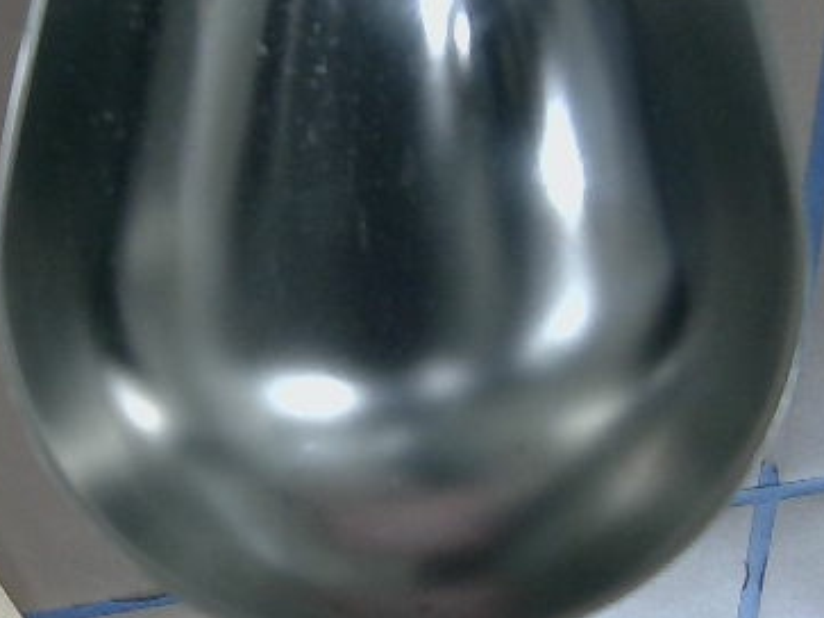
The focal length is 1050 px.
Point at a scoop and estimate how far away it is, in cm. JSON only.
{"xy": [400, 278], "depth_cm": 12.1}
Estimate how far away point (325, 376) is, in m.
0.117
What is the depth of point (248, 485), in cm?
11.5
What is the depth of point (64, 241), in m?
0.119
